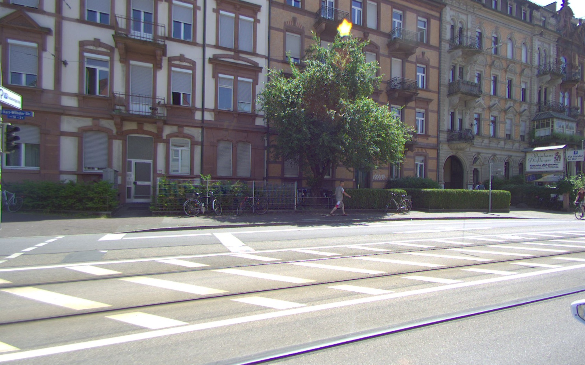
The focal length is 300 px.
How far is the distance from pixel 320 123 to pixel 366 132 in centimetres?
235

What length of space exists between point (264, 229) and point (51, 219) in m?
8.19

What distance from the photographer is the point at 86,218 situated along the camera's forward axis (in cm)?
1136

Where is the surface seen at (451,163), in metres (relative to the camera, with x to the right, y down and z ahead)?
(14.49, -1.92, 27.74)

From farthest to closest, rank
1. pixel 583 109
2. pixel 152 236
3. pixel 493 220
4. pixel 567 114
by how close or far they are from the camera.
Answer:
pixel 583 109
pixel 567 114
pixel 493 220
pixel 152 236

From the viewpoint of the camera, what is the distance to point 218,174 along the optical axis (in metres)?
17.9

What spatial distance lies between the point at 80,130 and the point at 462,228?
58.8 ft

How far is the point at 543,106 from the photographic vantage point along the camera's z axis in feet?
102

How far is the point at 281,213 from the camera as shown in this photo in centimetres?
1392

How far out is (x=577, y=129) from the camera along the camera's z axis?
33.9 m

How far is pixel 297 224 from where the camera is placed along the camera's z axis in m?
11.1

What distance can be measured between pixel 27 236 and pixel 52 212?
4431mm

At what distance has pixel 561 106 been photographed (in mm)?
31562

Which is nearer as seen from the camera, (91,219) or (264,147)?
(91,219)

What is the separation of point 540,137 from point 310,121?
25993mm

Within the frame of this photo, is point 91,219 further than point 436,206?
No

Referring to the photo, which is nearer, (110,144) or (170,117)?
(110,144)

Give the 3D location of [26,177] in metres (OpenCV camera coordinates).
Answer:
(-12.60, -0.34, 14.11)

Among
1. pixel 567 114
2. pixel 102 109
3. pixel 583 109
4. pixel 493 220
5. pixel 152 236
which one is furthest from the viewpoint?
pixel 583 109

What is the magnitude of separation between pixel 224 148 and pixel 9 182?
9.98 m

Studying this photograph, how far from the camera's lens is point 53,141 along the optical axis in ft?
47.5

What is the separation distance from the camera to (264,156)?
19.0m

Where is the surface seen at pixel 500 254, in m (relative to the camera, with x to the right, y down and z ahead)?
(4.60, 1.50, 6.70)
